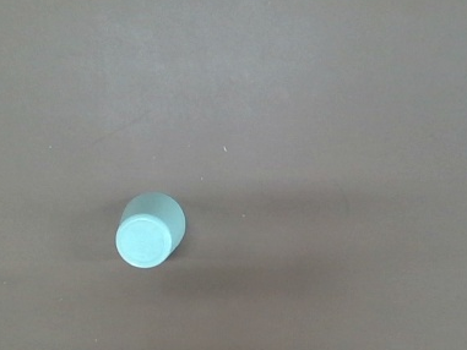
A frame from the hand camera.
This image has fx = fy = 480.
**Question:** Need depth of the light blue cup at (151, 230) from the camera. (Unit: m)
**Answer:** Depth: 0.472m.

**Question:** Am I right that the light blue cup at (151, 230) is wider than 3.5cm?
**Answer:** yep

